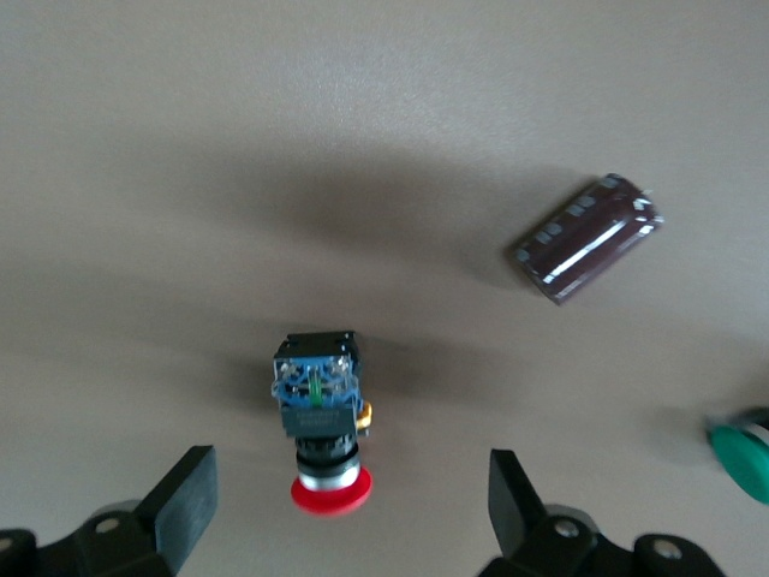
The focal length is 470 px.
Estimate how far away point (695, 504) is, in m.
0.248
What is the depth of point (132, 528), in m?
0.106
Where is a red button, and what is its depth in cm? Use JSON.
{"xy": [319, 423], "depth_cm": 20.3}
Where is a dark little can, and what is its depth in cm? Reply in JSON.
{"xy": [585, 237], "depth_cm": 18.3}
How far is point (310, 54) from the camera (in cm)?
18.5
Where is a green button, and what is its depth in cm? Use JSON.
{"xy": [739, 457], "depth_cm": 22.0}
